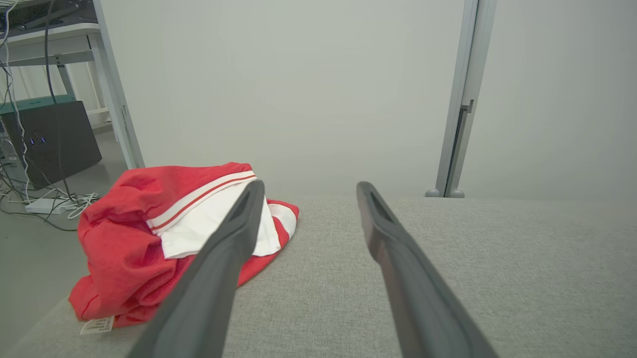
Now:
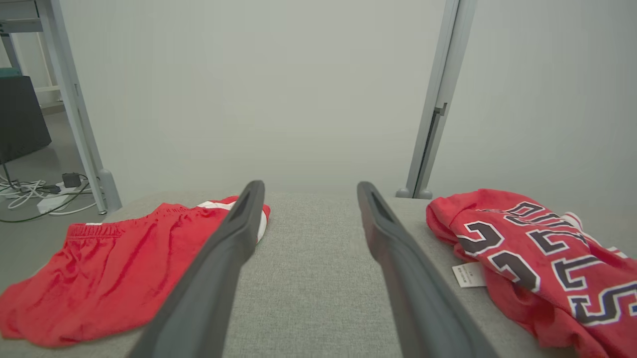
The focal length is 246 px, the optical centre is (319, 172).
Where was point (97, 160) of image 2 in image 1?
hidden
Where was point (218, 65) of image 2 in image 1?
[248, 80]
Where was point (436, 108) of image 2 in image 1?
[462, 106]
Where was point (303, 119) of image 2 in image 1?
[328, 125]
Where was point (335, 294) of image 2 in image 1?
[362, 284]
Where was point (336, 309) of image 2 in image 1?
[363, 298]
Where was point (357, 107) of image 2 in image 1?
[380, 110]
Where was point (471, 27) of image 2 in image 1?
[493, 22]
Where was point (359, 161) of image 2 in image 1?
[385, 163]
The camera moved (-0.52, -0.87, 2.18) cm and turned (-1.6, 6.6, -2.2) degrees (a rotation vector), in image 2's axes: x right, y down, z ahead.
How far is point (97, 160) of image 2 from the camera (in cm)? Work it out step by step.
Match in image 1: hidden, so can't triangulate
Depth ≈ 77.8 cm
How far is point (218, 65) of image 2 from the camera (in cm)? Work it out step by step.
Match in image 1: (248, 80)
Lens distortion: small
With the camera's turn undone = (248, 80) rotated by (1.6, -6.6, 2.2) degrees = (219, 65)
Parallax in x = 219 - 218 = 1 px, too small to triangulate
Depth ≈ 64.1 cm
